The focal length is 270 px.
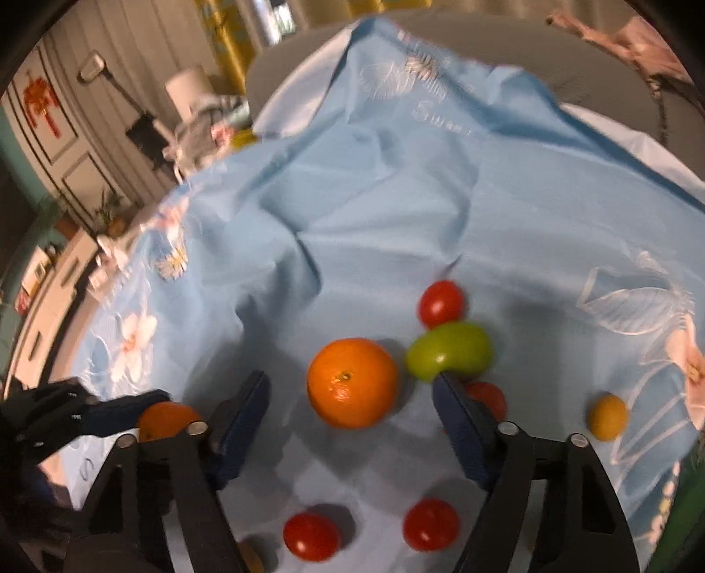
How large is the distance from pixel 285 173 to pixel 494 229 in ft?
0.802

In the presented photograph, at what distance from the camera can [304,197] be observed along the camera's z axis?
0.255 m

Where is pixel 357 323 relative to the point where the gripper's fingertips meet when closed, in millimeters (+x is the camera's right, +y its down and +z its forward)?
(3, -23, 40)

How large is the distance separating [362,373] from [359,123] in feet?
1.051

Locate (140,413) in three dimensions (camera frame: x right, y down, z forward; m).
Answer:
(-0.108, 0.057, 0.100)

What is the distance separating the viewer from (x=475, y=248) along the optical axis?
14.3cm

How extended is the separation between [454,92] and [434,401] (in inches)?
14.69

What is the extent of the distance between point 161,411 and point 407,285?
15.3 cm

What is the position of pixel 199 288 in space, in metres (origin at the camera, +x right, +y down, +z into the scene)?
(-0.122, -0.011, 0.195)

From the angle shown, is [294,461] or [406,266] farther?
[406,266]

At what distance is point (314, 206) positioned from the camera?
9.45 inches

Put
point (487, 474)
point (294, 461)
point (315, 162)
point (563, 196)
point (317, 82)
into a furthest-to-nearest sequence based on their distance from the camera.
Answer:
1. point (317, 82)
2. point (315, 162)
3. point (563, 196)
4. point (294, 461)
5. point (487, 474)

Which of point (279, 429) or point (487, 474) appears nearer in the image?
point (487, 474)

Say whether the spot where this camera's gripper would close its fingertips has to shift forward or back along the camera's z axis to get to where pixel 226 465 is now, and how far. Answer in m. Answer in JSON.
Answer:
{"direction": "back", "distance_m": 0.061}

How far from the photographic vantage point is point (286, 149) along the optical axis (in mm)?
308

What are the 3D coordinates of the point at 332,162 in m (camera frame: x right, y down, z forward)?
(-0.021, -0.163, 0.286)

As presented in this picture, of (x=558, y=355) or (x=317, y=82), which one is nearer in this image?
(x=558, y=355)

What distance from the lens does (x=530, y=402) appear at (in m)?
0.116

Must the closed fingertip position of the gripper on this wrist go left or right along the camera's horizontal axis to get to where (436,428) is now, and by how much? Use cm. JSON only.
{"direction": "right", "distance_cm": 4.3}

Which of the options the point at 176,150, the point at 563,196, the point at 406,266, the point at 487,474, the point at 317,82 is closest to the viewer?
the point at 487,474

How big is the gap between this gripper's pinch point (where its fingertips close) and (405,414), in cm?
3.6

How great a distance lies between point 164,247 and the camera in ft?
0.901

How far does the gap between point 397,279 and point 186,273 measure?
21.2 centimetres

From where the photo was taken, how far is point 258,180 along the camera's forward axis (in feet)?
0.944

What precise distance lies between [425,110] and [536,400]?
372 mm

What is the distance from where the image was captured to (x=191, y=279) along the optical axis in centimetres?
22.6

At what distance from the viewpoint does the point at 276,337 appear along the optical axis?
0.562ft
